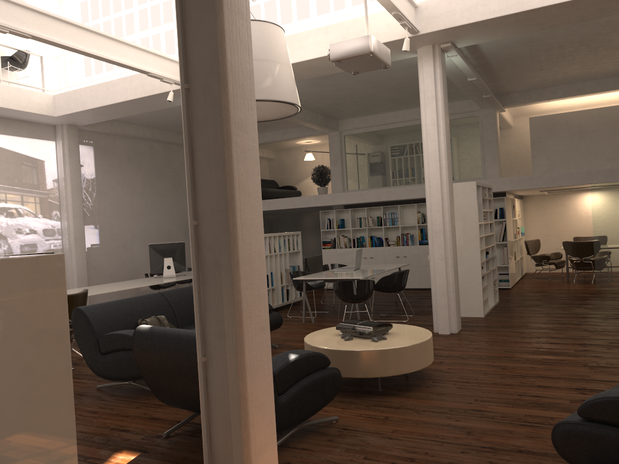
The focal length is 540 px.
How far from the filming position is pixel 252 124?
387 cm

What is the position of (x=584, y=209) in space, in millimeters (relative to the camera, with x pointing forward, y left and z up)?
(17453, -8945, 718)

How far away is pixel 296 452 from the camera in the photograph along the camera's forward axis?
4.76 metres

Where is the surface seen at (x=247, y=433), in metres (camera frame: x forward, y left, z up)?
(3.64, 0.42, -1.37)

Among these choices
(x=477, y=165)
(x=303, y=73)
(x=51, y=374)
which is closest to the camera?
(x=51, y=374)

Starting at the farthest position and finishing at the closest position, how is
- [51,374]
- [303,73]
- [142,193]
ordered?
[142,193]
[303,73]
[51,374]

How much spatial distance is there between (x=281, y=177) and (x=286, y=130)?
4.86 metres

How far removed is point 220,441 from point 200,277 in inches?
45.1

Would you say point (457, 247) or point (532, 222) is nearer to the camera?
point (457, 247)

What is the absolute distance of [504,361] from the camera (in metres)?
7.30

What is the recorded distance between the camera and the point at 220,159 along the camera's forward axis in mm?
3626

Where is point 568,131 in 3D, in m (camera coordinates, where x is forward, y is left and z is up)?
(14.54, -7.02, 2.73)

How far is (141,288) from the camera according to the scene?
16098 millimetres

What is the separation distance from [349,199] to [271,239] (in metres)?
3.85

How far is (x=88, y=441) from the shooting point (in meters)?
5.32

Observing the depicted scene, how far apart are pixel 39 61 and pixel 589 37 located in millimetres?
12574

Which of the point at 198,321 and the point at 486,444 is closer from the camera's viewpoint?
the point at 198,321

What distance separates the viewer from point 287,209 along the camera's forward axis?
17.3 metres

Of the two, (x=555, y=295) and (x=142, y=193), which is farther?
(x=142, y=193)

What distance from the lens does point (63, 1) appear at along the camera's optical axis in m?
14.0

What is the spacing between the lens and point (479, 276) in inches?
419

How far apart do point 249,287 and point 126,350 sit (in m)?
3.70

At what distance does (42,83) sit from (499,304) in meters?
11.8
